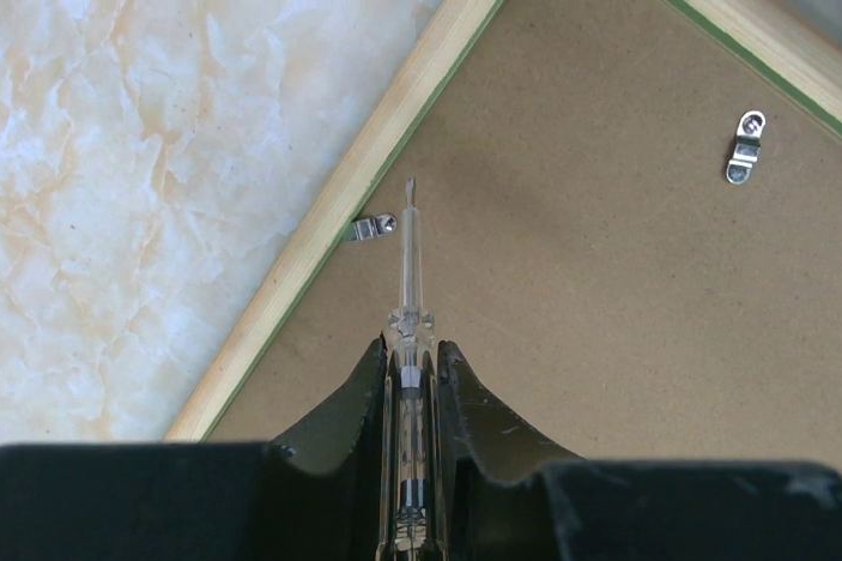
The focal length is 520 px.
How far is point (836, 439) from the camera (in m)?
0.193
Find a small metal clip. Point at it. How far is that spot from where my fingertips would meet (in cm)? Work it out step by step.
Where the fingertips would meet: at (415, 355), depth ≈ 14.9 cm
Small metal clip: at (751, 125), depth ≈ 17.2 cm
Ahead = object depth − fingertip depth = 17.2 − 14.9 = 2.3 cm
Right of the fingertips ≈ 11.3 cm
Down from the fingertips ≈ -7.4 cm
Total distance = √(ahead² + right² + down²) = √(2.3² + 11.3² + (-7.4)²) = 13.7 cm
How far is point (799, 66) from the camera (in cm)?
15.8
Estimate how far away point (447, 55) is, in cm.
17.7
